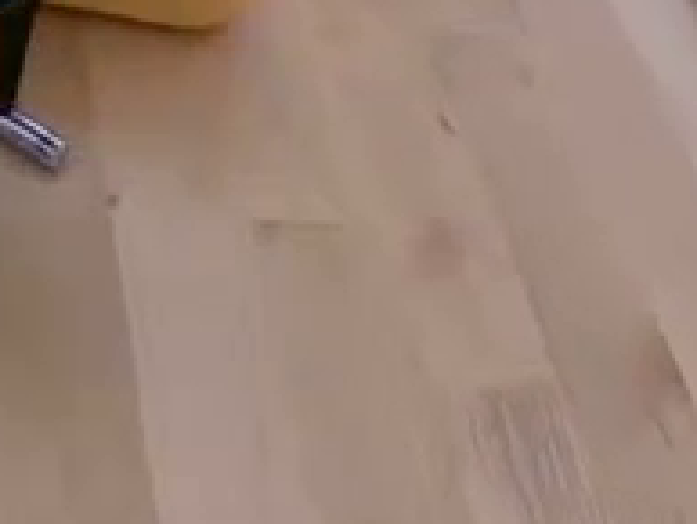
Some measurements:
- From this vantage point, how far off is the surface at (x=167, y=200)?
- Along the camera's viewing axis, the surface at (x=167, y=200) is 15.1 inches out.
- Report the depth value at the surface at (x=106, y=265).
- The picture puts the surface at (x=106, y=265) at a depth of 14.1 inches.
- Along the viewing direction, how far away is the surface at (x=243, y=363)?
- Seen from the camera, the surface at (x=243, y=363) lies at a depth of 13.9 inches.
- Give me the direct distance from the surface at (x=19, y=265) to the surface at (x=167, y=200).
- The segment joining the surface at (x=19, y=265) and the surface at (x=167, y=200) has a length of 2.3 inches.
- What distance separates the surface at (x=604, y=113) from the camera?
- The camera's distance to the surface at (x=604, y=113) comes out to 19.4 inches.
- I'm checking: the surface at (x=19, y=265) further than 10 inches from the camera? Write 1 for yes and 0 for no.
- 1
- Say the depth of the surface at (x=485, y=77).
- The surface at (x=485, y=77) sits 19.1 inches from the camera.
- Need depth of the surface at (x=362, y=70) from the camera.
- The surface at (x=362, y=70) appears at a camera distance of 18.1 inches.
